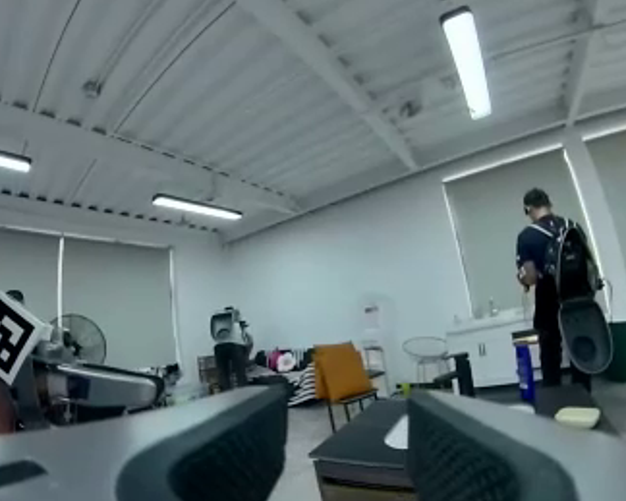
Behind the spot at pixel (219, 173), at a greater camera distance, sits the spot at pixel (244, 265), by 1.85m.
As the crow flies, the spot at pixel (244, 265) to the spot at pixel (265, 231) is 0.76m.
The depth at the spot at pixel (381, 144) is 3.15m.
Looking through the camera, the spot at pixel (368, 89) is about 2.29m away.
Along the camera's viewing axis, the spot at pixel (103, 76) is 1.72m out.
The camera is separated from the spot at pixel (327, 383) by 2.32m.
